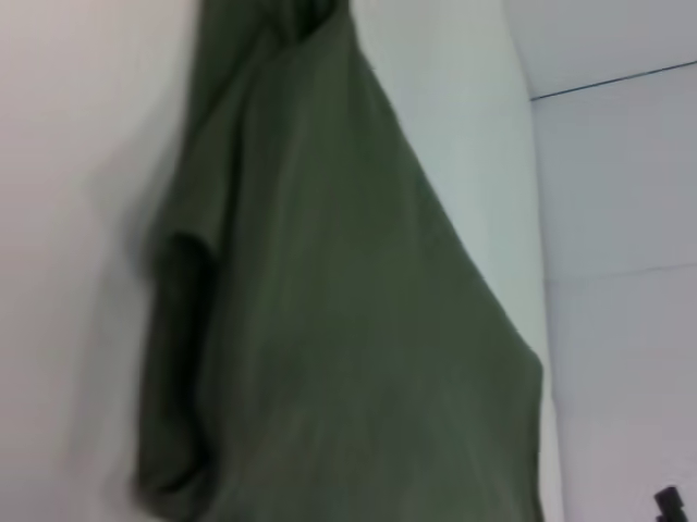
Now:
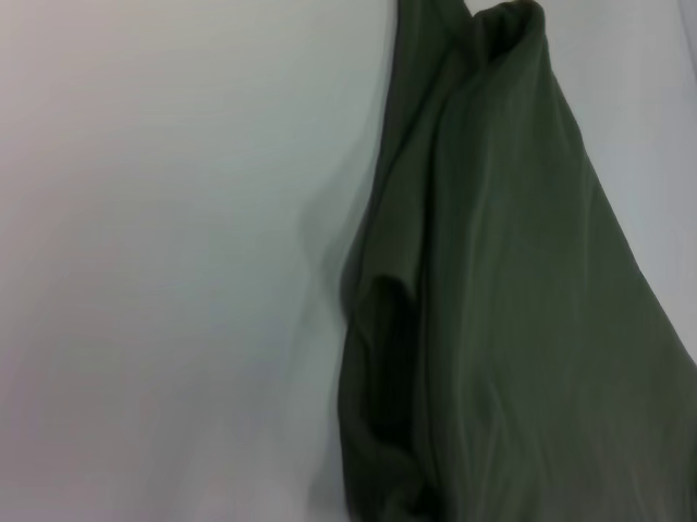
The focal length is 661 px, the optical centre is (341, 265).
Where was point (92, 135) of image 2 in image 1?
out of view
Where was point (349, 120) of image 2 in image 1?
[149, 75]
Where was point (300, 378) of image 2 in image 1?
[91, 341]
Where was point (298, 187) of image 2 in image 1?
[87, 139]
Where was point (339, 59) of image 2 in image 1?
[136, 11]
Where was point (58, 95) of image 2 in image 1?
out of view
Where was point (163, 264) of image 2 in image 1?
out of view
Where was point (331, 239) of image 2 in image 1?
[130, 197]
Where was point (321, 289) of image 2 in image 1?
[118, 249]
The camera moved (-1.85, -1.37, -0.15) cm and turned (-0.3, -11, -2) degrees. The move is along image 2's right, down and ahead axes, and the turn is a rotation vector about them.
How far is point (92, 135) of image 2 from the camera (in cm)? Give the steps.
Match in image 1: out of view, so can't triangulate
Depth by eye: about 13.1 cm
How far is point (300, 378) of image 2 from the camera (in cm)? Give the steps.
Match in image 1: (91, 341)
Lens distortion: small
Corrected for the turn = (91, 341) rotated by (0.3, 11, 2) degrees = (226, 328)
Disparity in x = 226 - 300 = -74 px
Pixels from centre = 226 - 341 = -115 px
Depth = (focal length * move right - pixels from centre * move ahead) / disparity = (661 * (-1.85) - (-115) * (-0.15)) / (-74) = (-1222.85 - 17.25) / (-74) = -1240.1 / (-74) = 16.8 cm
